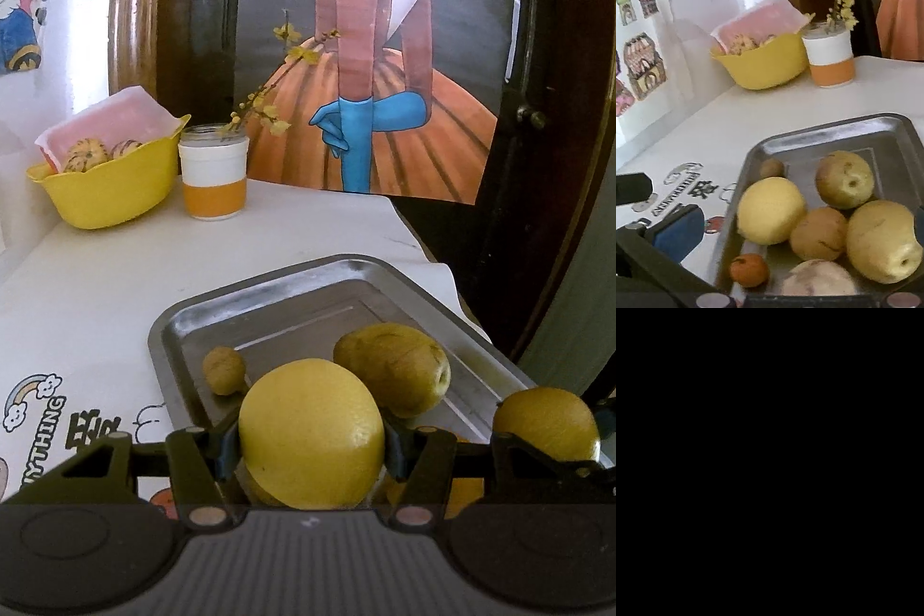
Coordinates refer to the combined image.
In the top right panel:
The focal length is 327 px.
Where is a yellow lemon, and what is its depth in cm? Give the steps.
Location: (770, 210)
Endpoints: (748, 241), (790, 180)
Span in pixels = √((790 − 748)² + (241 − 180)²) = 74 px
Actual span ≈ 6.3 cm
Distance = focal length × actual span / span in pixels = 327 × 6.3 / 74 = 27.8 cm
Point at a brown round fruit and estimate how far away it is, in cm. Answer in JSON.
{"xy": [818, 234], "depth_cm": 22.6}
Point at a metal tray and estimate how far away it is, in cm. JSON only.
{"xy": [893, 130], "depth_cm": 38.6}
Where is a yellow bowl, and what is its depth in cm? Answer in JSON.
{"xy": [766, 67], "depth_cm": 56.5}
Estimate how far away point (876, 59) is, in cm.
64.0
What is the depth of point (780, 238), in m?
0.257
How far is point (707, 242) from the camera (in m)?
0.294
